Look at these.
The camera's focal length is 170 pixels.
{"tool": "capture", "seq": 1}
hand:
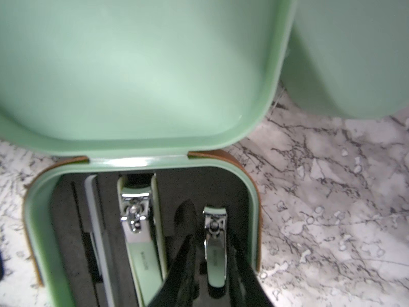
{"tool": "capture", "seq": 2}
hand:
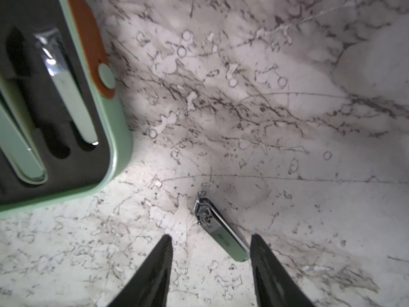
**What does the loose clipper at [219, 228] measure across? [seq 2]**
0.5 inches

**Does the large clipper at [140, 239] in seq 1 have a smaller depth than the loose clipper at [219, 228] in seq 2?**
Yep

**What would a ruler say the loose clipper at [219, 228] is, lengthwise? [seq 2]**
2.2 inches

